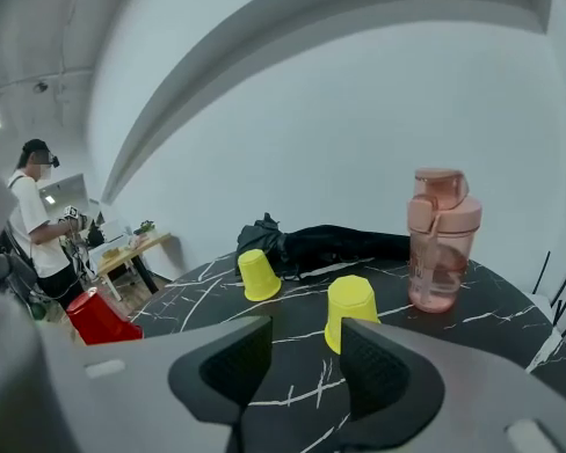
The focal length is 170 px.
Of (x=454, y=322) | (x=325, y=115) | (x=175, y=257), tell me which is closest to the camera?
(x=454, y=322)

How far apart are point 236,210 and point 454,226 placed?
83.3cm

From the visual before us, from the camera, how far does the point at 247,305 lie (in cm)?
29.9

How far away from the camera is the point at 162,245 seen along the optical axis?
1.63 m

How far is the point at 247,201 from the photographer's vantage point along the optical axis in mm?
788

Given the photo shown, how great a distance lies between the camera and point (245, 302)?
30.8 cm

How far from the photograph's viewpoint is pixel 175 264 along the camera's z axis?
1638 millimetres

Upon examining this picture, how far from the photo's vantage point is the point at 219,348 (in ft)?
0.19

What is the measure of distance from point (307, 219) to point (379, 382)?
0.62 metres

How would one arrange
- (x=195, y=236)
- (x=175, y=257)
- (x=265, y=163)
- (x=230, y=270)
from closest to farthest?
(x=230, y=270) < (x=265, y=163) < (x=195, y=236) < (x=175, y=257)

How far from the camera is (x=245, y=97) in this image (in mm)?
597

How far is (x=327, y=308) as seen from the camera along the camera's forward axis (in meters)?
0.24

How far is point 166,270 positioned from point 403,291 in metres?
2.37

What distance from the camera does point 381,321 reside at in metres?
0.19

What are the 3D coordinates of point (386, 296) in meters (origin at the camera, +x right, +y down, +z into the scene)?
(0.156, 0.107, 0.226)

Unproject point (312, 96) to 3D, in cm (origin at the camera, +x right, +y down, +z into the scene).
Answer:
(8.4, -41.6, 48.0)

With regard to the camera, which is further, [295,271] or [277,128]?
[277,128]

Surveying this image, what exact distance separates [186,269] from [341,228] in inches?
63.32

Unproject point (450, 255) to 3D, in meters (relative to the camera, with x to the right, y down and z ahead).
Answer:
(0.180, 0.030, 0.137)

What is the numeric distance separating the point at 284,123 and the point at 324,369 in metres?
0.66

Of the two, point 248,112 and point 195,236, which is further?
point 195,236

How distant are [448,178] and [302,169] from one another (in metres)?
0.51

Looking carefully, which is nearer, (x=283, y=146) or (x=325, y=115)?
(x=325, y=115)
